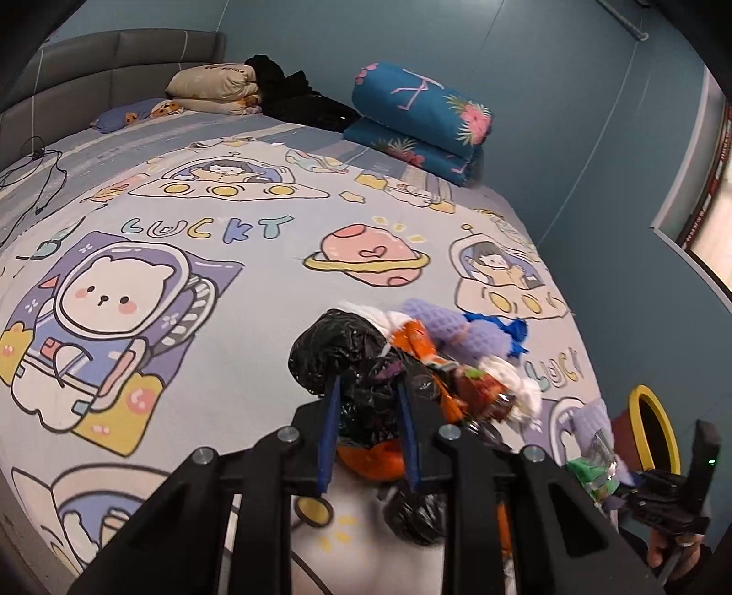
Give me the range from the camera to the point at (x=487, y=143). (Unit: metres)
around 1.297 m

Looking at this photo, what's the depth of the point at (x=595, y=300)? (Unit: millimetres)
around 889 mm

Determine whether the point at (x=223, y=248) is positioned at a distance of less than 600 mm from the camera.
yes

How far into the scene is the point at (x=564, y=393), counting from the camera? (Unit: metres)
around 0.303 m

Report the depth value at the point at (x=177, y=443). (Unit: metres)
around 0.140 m

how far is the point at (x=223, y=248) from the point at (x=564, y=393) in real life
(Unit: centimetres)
around 48.8 cm

